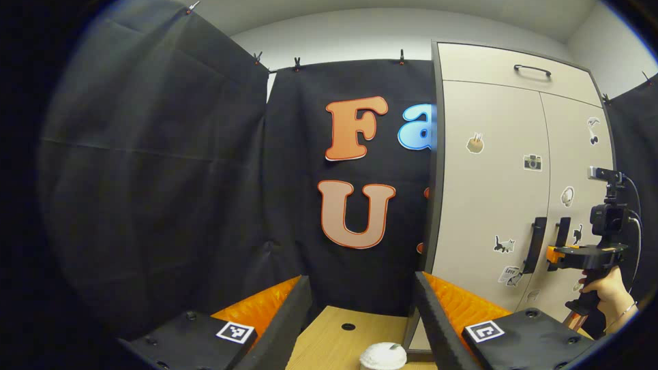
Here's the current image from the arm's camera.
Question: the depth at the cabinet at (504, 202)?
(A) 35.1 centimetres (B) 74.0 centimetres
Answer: A

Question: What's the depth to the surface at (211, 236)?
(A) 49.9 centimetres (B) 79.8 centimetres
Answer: B

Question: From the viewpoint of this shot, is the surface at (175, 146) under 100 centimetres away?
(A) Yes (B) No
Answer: A

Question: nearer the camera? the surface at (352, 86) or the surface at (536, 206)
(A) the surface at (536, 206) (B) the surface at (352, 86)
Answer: A

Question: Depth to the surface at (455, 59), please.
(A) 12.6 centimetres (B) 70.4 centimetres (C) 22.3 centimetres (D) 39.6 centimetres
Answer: D

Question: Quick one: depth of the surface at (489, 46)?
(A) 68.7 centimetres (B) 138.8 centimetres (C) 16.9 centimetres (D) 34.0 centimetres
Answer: D

